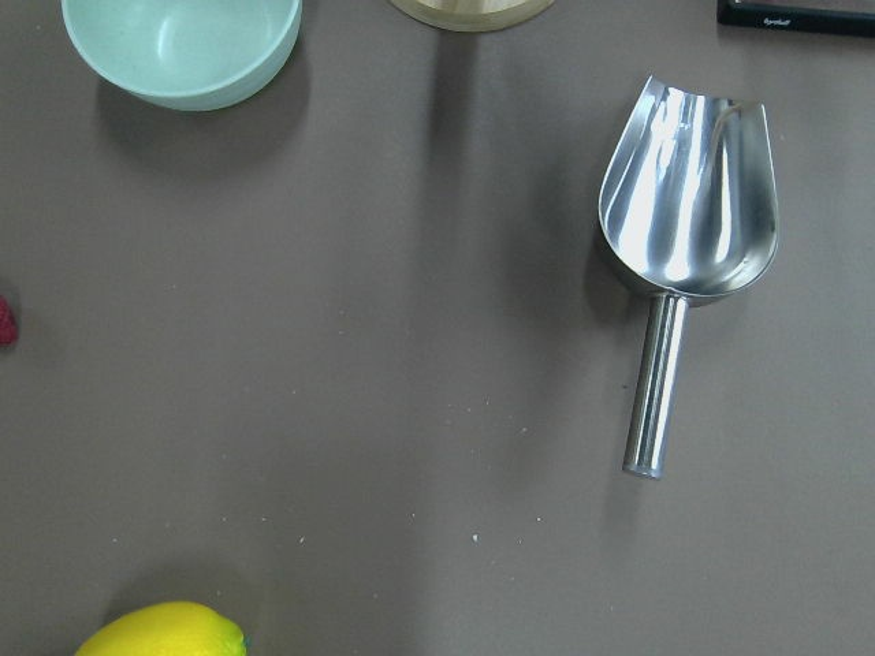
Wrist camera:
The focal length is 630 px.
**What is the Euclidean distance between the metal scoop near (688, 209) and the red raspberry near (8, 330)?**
About 398mm.

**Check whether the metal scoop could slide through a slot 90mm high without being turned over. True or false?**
True.

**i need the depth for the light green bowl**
About 395mm.

